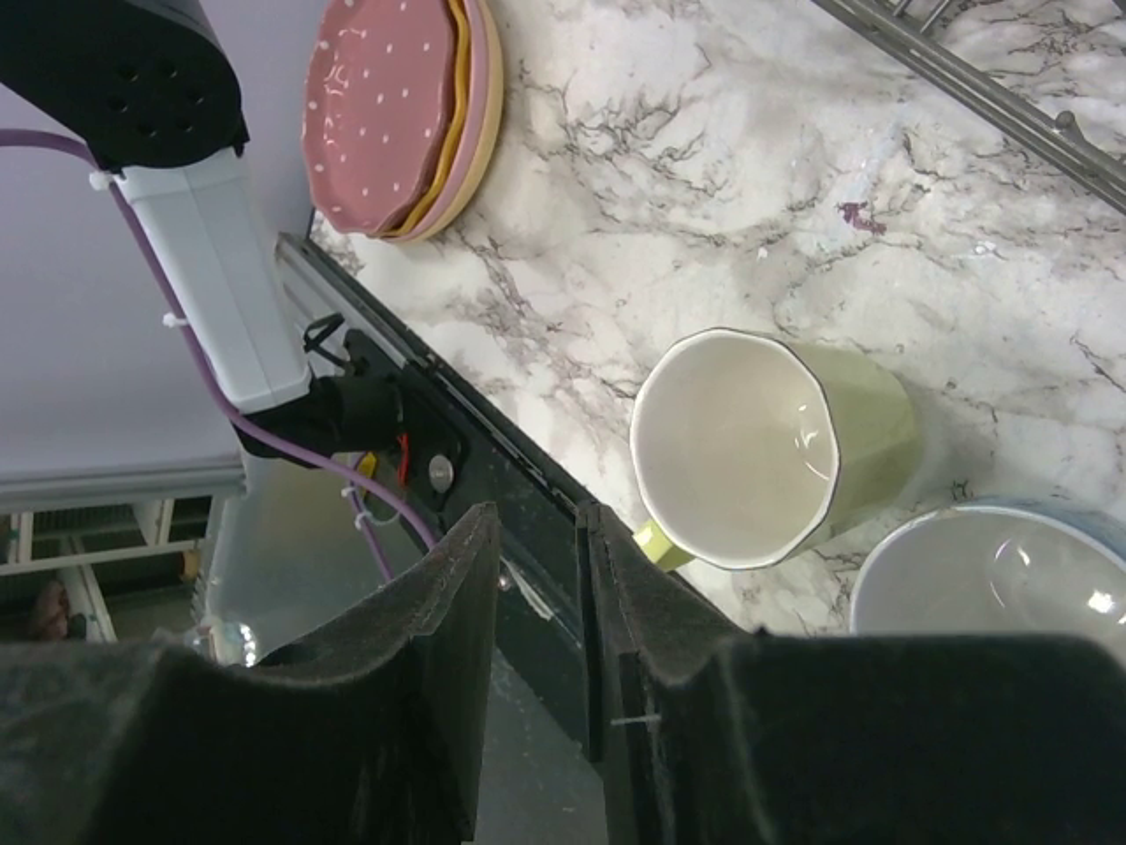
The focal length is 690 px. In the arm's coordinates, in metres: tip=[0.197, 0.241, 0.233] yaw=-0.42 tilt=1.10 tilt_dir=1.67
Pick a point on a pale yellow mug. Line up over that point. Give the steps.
Pale yellow mug: pixel (767, 444)
Going straight down, the gripper lands at: (904, 472)
Offset right in the picture ≈ -0.057 m
Offset up in the picture ≈ 0.013 m
Picture right, in the arm's axes = (cos(yaw), sin(yaw)) = (cos(-0.42), sin(-0.42)) = (0.913, -0.408)
Picture up, in the arm's axes = (-sin(yaw), cos(yaw)) = (0.408, 0.913)
Move = offset right · picture right + offset up · picture up = -0.057 · (0.913, -0.408) + 0.013 · (0.408, 0.913) = (-0.047, 0.035) m
New position = tip + move = (0.197, 0.241) + (-0.047, 0.035) = (0.150, 0.276) m
Length of the move = √((-0.047)² + 0.035²) = 0.059 m
Already lined up (within 0.02 m)? 0.059 ≥ 0.02, so no
